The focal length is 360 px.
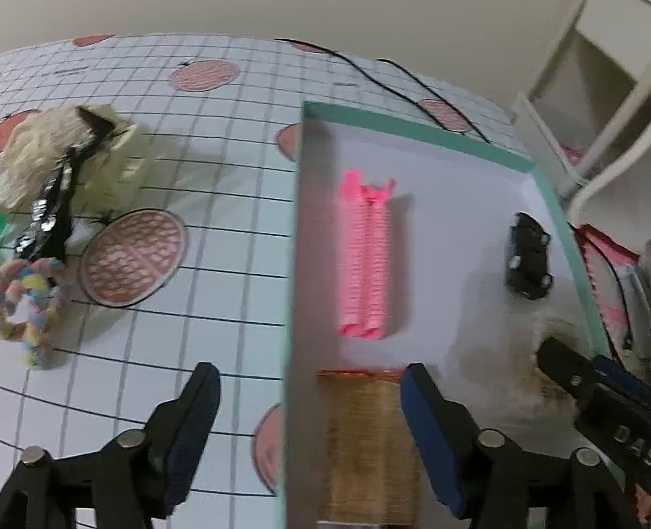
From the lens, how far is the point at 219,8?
0.38 metres

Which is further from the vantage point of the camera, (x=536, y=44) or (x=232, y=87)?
(x=536, y=44)

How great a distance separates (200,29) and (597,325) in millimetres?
574

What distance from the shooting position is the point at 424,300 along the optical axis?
0.21 meters

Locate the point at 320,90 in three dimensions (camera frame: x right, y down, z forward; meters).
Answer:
(-0.003, -0.175, 0.326)

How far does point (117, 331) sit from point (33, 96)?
11.90 inches

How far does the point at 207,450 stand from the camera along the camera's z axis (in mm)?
143

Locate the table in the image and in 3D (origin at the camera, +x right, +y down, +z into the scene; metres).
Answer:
[224, 298], at (-0.055, 0.019, 0.187)

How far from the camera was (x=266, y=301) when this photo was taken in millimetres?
192

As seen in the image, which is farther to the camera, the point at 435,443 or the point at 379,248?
the point at 379,248

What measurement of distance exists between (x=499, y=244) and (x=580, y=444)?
169 millimetres

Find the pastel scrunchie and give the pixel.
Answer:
(25, 301)

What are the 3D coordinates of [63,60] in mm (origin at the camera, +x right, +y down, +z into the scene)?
(-313, -255, 288)

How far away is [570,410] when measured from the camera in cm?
16.7

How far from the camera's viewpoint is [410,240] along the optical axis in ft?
0.78

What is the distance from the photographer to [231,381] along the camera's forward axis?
164 millimetres

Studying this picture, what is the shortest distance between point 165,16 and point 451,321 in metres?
0.52

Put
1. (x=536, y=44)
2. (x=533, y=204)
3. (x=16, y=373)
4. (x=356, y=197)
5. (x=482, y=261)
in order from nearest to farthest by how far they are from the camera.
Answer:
(x=16, y=373) < (x=356, y=197) < (x=482, y=261) < (x=533, y=204) < (x=536, y=44)

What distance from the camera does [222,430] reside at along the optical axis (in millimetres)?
150
